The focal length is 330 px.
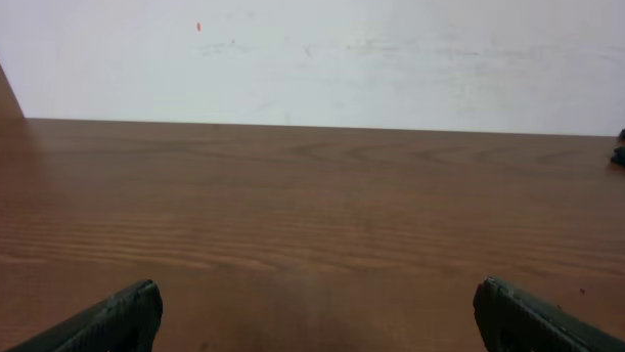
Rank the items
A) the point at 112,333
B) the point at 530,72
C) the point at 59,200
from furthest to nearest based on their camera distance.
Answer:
the point at 530,72 → the point at 59,200 → the point at 112,333

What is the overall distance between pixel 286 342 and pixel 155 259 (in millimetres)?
160

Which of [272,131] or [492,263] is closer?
[492,263]

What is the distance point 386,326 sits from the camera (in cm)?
27.0

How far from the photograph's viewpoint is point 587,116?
1.939 feet

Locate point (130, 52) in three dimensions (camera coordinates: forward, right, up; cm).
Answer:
(56.4, -30.7, 20.8)

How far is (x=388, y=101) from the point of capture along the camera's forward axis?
23.30 inches

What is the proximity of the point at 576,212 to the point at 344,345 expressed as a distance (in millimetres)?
356

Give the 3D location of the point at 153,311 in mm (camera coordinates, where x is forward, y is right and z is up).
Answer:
(92, -44, -38)

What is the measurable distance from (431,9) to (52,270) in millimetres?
587

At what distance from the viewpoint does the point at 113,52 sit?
0.56 m

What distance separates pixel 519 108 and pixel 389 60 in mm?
257

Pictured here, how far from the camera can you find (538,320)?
6.9cm

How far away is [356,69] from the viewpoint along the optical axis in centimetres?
56.4

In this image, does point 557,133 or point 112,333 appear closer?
point 112,333

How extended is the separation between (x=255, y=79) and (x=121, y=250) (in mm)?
355

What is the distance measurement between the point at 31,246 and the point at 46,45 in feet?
1.30

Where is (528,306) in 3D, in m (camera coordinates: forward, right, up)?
(0.074, 0.049, -0.030)

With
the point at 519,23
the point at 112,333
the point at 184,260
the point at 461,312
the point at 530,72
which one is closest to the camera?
the point at 112,333

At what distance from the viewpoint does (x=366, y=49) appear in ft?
1.79

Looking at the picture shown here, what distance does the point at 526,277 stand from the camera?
316 millimetres

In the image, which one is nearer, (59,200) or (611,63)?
(59,200)

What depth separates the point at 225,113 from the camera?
0.61 metres
